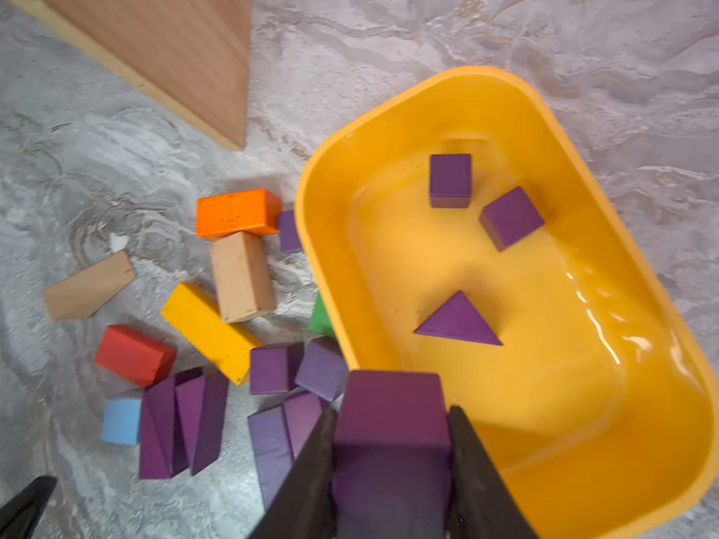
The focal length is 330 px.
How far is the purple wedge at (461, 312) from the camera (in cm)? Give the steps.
Real size: about 2.7 cm
Opposite edges: (458, 339), (464, 294)
Size in pixels = sqrt((464 - 458)^2 + (339 - 294)^2) = 45 px
Distance = focal length * real size / size in pixels = 330 * 2.7 / 45 = 19.8 cm
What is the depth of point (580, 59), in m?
0.26
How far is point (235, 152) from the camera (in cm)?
30.1
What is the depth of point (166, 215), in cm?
30.3
